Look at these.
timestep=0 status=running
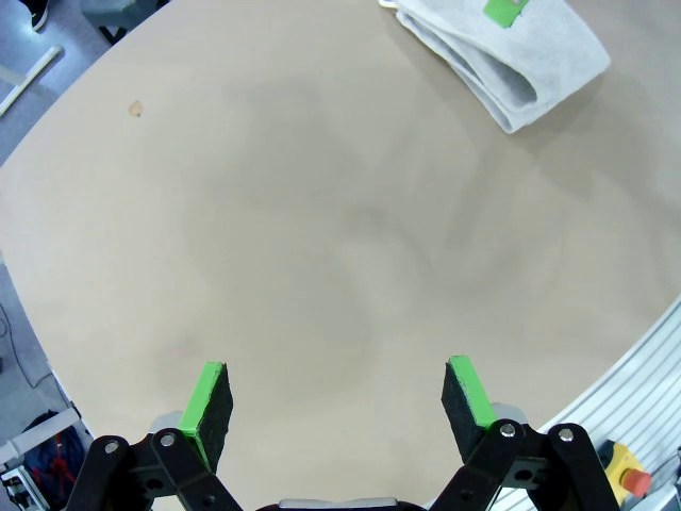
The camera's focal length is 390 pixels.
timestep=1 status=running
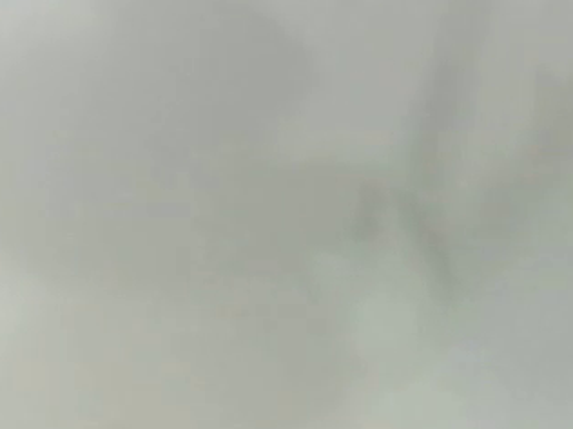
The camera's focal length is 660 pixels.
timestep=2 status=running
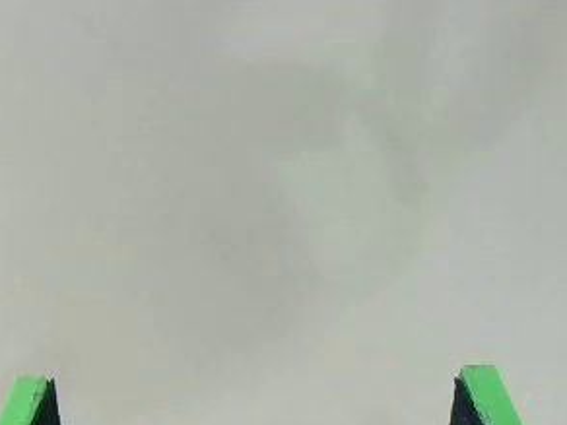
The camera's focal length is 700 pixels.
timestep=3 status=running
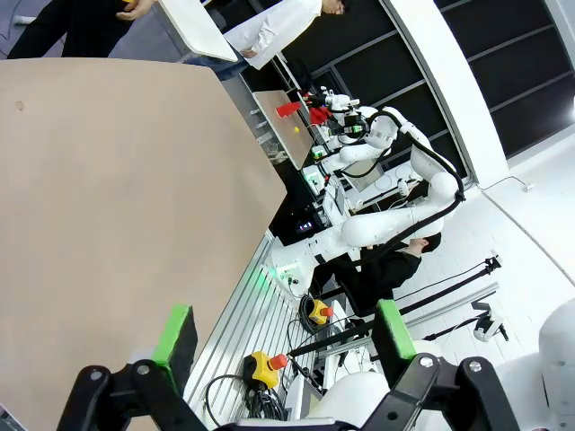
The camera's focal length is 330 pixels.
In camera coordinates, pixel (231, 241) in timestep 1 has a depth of 288 mm.
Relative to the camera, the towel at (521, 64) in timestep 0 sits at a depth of 318 mm.
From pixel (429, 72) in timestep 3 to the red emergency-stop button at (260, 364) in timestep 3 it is 3813 mm.
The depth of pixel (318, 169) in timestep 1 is 284 mm.
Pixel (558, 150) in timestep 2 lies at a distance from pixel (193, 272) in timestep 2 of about 163 mm.
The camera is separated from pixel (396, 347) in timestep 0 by 328 mm.
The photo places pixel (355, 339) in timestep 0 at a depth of 329 mm.
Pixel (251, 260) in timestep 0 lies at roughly 332 mm from the camera.
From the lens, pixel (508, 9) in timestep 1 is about 275 mm away.
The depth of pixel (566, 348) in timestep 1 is 279 mm.
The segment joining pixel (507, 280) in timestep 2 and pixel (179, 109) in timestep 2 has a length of 156 mm.
